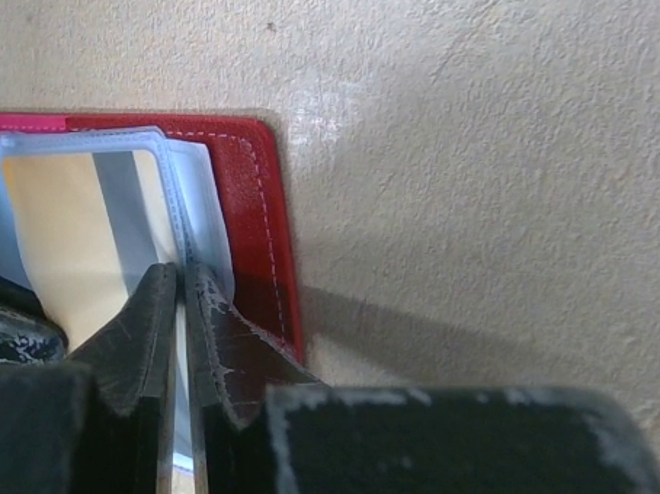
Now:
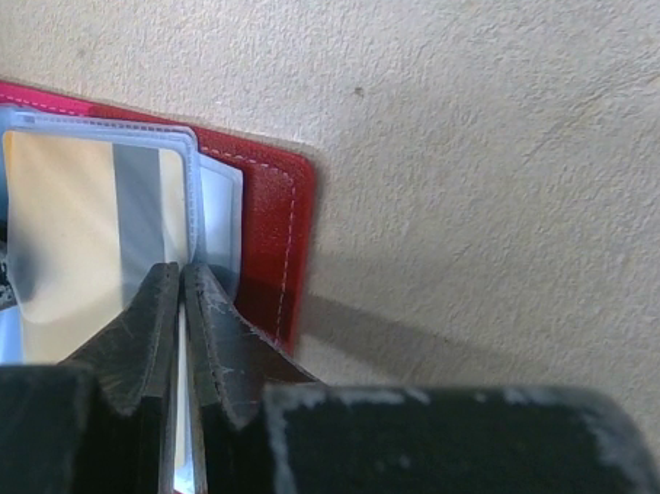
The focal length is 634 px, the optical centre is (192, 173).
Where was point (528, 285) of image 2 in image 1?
[453, 210]
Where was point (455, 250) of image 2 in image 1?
[381, 180]
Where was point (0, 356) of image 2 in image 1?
hidden
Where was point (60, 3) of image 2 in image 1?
out of view
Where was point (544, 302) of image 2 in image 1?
[471, 227]
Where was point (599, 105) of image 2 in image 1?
[495, 12]
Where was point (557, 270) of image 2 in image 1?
[479, 193]
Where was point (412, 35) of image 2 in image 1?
out of view
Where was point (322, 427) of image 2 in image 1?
on the gripper
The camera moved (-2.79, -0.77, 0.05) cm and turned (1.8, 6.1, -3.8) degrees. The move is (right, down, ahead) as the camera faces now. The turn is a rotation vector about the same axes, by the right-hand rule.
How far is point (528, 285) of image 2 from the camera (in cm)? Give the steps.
Same point in image 1: (453, 210)
Lens distortion: small
Corrected for the turn = (453, 210) rotated by (-1.8, -6.1, 3.8) degrees = (374, 243)
Parallax in x = 374 − 528 = -154 px
Pixels from centre = 374 − 192 = 182 px
Depth = (focal length × move right − pixels from centre × move ahead) / parallax = (634 × (-2.79) − 182 × 0.05) / (-154) = (-1768.86 − 9.1) / (-154) = -1777.96 / (-154) = 11.5 cm
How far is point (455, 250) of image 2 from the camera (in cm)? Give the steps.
Same point in image 1: (381, 180)
Lens distortion: small
Corrected for the turn = (381, 180) rotated by (-1.8, -6.1, 3.8) degrees = (308, 210)
Parallax in x = 308 − 455 = -147 px
Pixels from centre = 308 − 192 = 116 px
Depth = (focal length × move right − pixels from centre × move ahead) / parallax = (634 × (-2.79) − 116 × 0.05) / (-147) = (-1768.86 − 5.8) / (-147) = -1774.66 / (-147) = 12.1 cm
